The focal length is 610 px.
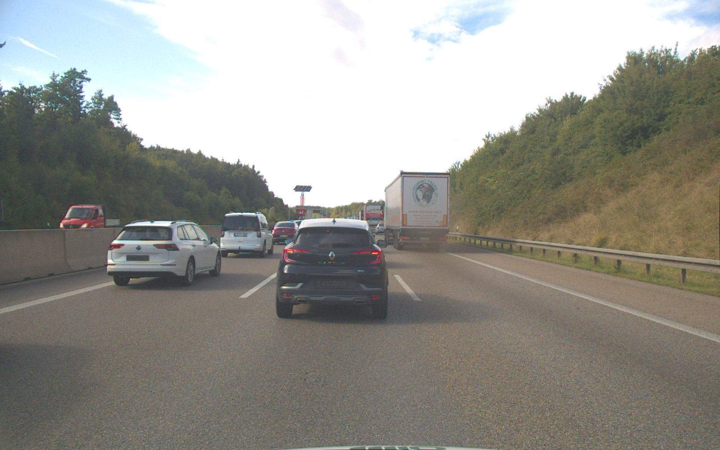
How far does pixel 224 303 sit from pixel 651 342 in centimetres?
724

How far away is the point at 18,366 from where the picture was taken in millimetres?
6408

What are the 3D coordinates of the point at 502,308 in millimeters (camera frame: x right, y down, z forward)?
(2510, 1522, 11154)

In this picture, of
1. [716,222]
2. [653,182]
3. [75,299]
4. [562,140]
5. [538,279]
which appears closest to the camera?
[75,299]

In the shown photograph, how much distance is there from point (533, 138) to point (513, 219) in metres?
32.6

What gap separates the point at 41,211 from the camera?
5632 cm

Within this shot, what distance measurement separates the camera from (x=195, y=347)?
7.38 meters

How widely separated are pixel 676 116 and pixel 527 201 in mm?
12181

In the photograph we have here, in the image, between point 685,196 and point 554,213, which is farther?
point 554,213

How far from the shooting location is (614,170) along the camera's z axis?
39.7 metres

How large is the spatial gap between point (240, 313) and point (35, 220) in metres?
54.0

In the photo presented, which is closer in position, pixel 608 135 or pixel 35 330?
pixel 35 330

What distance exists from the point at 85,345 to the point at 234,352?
6.27ft

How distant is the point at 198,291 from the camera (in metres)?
13.1

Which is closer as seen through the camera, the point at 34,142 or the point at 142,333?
the point at 142,333

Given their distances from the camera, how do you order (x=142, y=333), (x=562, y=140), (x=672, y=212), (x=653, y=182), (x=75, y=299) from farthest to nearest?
(x=562, y=140) > (x=653, y=182) > (x=672, y=212) > (x=75, y=299) > (x=142, y=333)

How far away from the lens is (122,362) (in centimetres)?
647

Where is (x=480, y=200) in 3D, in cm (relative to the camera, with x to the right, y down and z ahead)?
(1309, -223, 6896)

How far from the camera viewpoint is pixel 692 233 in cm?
2298

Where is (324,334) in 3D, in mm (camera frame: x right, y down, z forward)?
(-557, 1476, 8267)

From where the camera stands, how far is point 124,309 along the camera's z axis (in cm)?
1028

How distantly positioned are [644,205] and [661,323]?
66.7 ft

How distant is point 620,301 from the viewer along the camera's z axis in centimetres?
1213
